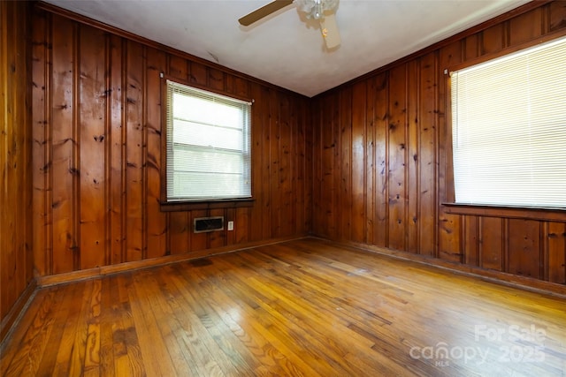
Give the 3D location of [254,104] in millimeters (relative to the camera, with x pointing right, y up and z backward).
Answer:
(-431, 1260, -3373)

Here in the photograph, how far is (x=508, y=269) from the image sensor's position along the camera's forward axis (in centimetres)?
209

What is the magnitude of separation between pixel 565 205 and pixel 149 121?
12.9 ft

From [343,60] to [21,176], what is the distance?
11.0 ft

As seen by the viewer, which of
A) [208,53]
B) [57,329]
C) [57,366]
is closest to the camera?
[57,366]

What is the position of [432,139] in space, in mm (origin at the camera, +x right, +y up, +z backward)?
(1713, 569, -2586)

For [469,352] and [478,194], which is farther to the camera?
[478,194]

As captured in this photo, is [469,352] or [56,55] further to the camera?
[56,55]

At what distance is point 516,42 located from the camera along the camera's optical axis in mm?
2035

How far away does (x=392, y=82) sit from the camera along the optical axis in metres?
2.95

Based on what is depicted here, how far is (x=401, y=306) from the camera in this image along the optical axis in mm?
1679

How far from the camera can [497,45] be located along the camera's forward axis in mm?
2143

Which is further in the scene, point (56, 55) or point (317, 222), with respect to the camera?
point (317, 222)

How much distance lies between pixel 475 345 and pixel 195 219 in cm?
273

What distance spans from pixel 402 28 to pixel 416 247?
7.90 feet

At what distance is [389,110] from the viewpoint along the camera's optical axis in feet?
9.76

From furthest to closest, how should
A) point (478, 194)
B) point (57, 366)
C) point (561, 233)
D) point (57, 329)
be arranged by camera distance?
point (478, 194) → point (561, 233) → point (57, 329) → point (57, 366)

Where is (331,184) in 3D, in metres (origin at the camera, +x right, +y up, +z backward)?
(0.80, 0.07, -3.74)

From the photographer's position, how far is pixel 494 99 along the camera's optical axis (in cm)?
217

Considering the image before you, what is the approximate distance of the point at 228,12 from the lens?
2070mm

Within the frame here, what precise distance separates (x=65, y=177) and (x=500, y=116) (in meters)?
4.12

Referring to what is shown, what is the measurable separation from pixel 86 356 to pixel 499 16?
4.03 m

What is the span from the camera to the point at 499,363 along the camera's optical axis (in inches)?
44.8
